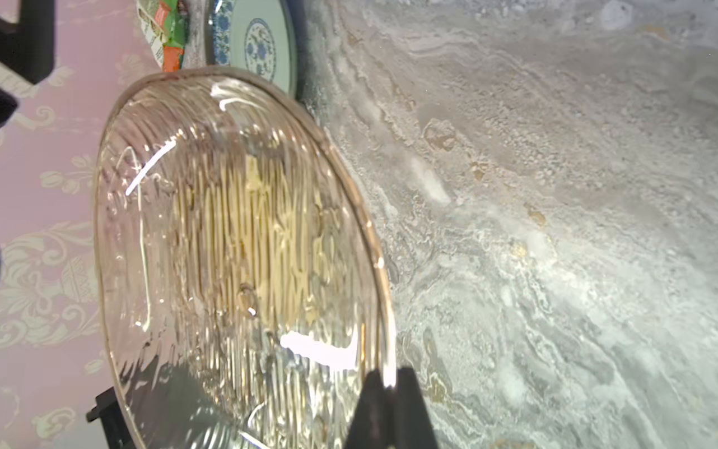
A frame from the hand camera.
<question>From the camera, how far is the surface at (625, 230)?</question>
<answer>14.4 cm</answer>
<question>which one closer to camera, the surface at (364, 35) or the surface at (269, 44)?</question>
<answer>the surface at (364, 35)</answer>
<question>The surface at (492, 300) or the surface at (620, 145): which one is farther away from the camera?</question>
<answer>the surface at (492, 300)</answer>
<question>Which is more close to camera, the surface at (474, 70) or the surface at (8, 232)?</question>
<answer>the surface at (474, 70)</answer>
<question>How far would I have to move to get from the surface at (625, 230) to the surface at (492, 300) in a straight line?</question>
<answer>7.6 cm</answer>
<question>Measure the surface at (8, 232) to the surface at (364, 35), straight line.</question>
<answer>56.9 cm</answer>
